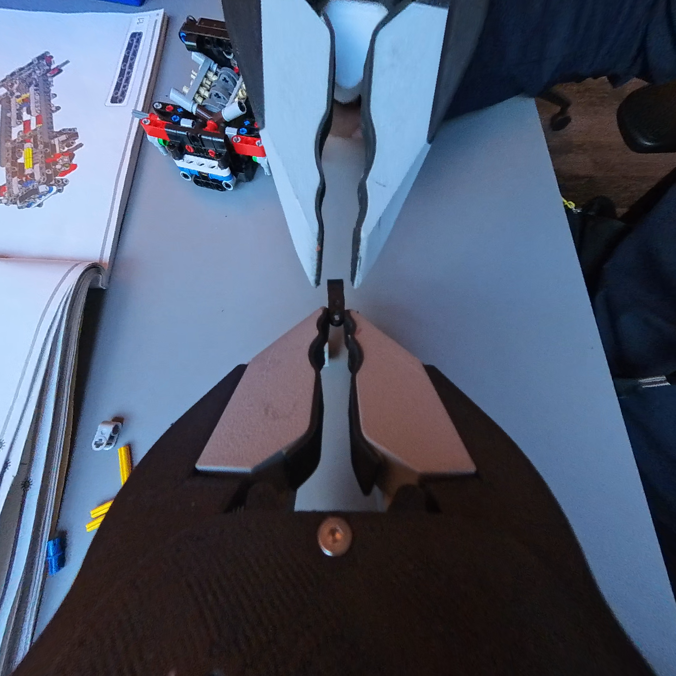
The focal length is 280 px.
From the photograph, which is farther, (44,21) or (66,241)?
(44,21)

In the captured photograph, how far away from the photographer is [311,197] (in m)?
0.12

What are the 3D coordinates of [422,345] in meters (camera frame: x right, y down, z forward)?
(0.054, 0.005, 0.181)

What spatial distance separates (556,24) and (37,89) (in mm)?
398

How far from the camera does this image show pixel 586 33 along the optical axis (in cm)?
20.6

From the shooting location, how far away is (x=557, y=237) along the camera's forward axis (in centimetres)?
20.3

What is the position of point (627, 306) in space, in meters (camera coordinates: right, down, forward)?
(0.237, -0.026, 0.232)

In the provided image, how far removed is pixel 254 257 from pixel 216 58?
0.466 ft

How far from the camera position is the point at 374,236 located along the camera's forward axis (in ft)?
0.40

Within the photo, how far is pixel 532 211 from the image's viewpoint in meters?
0.21

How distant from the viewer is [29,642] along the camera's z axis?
0.445ft

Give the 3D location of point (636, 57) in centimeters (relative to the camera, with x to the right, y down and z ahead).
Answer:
(23.6, -22.1, 22.4)

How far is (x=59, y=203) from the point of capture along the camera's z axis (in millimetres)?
201

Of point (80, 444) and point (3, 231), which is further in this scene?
point (3, 231)

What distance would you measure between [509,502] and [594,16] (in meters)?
0.33

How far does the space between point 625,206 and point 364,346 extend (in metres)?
1.51

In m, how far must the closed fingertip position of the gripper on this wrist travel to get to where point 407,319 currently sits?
0.06

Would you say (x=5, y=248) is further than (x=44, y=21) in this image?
No

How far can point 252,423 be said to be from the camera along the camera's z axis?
0.07 m

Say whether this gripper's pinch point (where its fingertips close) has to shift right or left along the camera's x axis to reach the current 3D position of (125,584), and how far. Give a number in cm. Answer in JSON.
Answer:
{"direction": "left", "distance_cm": 3.3}

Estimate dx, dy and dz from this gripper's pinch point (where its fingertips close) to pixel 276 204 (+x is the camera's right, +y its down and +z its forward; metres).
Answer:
(-0.045, -0.083, 0.056)

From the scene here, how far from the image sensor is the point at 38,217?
0.20m

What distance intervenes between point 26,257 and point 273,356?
0.702ft

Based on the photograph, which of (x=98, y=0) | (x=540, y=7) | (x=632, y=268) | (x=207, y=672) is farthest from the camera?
(x=98, y=0)

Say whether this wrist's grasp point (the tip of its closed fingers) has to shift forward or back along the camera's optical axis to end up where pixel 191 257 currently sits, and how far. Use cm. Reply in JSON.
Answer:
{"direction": "forward", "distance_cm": 4.3}

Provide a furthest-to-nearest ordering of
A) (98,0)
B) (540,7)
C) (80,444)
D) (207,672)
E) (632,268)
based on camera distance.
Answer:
(98,0) > (632,268) > (540,7) > (80,444) > (207,672)
